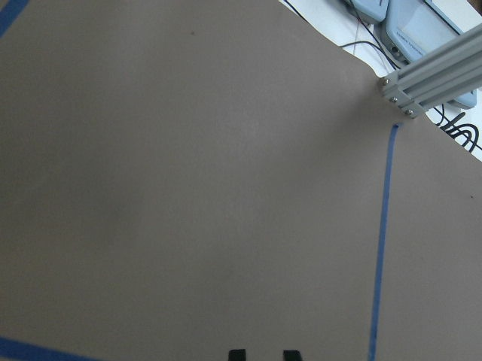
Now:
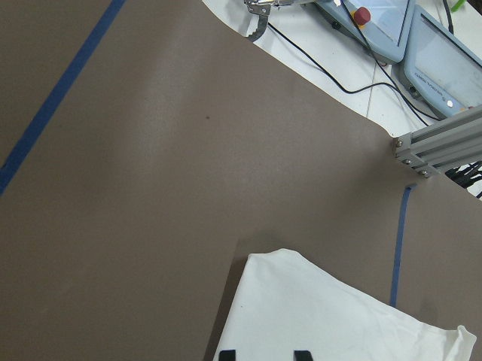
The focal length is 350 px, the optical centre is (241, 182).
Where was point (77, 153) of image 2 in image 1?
[52, 49]
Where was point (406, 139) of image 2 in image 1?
[393, 76]
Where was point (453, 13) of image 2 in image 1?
out of view
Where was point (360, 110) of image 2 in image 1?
hidden
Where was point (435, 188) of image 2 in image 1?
[421, 130]
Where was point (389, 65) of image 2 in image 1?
[372, 25]
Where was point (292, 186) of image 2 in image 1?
[281, 111]
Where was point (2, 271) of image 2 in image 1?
out of view
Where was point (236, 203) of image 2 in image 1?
[223, 120]
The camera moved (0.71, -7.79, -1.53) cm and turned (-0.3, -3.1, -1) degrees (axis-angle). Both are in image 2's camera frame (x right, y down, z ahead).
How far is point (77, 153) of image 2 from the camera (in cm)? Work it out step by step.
Match in image 1: (52, 49)
Lens distortion: small
Without the rotation = (52, 49) rotated by (0.3, 3.1, 1) degrees = (78, 47)
Shift in y = 47 - 153 = -106 px
Pixels from centre = 47 - 182 = -135 px
Depth = (focal length × move down - pixels from centre × move ahead) / shift = (350 × (-7.79) - (-135) × (-1.53)) / (-106) = (-2726.5 - 206.55) / (-106) = -2933.05 / (-106) = 27.7 cm
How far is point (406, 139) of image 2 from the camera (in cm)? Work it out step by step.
Match in image 1: (393, 76)
Lens distortion: small
Without the rotation = (393, 76) rotated by (0.3, 3.1, 1) degrees = (418, 74)
Shift in y = 74 - 139 = -65 px
Pixels from centre = 74 - 182 = -108 px
Depth = (focal length × move down - pixels from centre × move ahead) / shift = (350 × (-7.79) - (-108) × (-1.53)) / (-65) = (-2726.5 - 165.24) / (-65) = -2891.74 / (-65) = 44.5 cm
